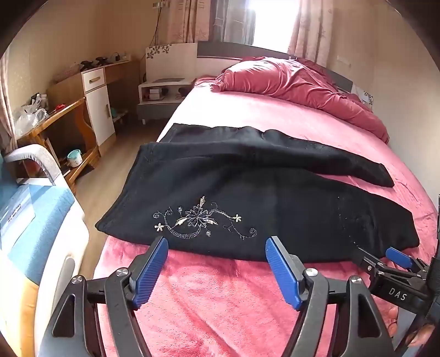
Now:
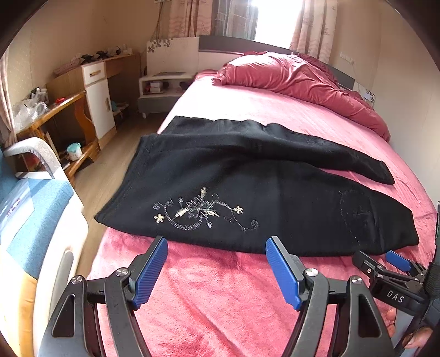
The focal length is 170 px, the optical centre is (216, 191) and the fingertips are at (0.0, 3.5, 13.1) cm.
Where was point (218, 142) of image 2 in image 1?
[216, 151]
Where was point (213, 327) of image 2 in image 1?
[213, 333]
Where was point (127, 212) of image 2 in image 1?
[127, 221]
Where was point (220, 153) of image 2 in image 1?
[218, 162]
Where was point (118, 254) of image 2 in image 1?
[119, 262]
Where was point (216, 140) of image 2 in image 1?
[214, 149]
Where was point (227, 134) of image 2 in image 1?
[225, 142]
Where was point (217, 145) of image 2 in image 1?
[215, 153]
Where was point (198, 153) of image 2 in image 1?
[197, 161]
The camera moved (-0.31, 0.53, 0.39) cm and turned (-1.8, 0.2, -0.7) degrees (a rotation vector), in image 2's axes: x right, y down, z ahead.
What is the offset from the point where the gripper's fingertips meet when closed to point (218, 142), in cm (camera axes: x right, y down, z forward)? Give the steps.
Match in image 1: (216, 151)
Lens distortion: small
Corrected for the turn = (216, 151) rotated by (1.8, -0.2, 0.7) degrees = (216, 145)
Disparity in y = 145 - 142 = 3 px, too small to triangulate
Estimated depth: about 31.4 cm
Right of the camera: about 0.4 cm
Down from the camera: about -9.3 cm
Offset = (right, down, depth) - fingertips = (0.4, -9.3, 31.4) - (0.0, 3.5, 13.1) = (0.4, -12.8, 18.3) cm
Between the fingers? no
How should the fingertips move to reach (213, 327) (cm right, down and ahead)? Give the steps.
Match in image 1: (213, 333)
Lens distortion: too large to triangulate
Estimated depth: about 15.1 cm
Right of the camera: about -0.3 cm
Down from the camera: about 15.9 cm
Offset = (right, down, depth) - fingertips = (-0.3, 15.9, 15.1) - (0.0, 3.5, 13.1) = (-0.3, 12.4, 2.0) cm
Between the fingers? no
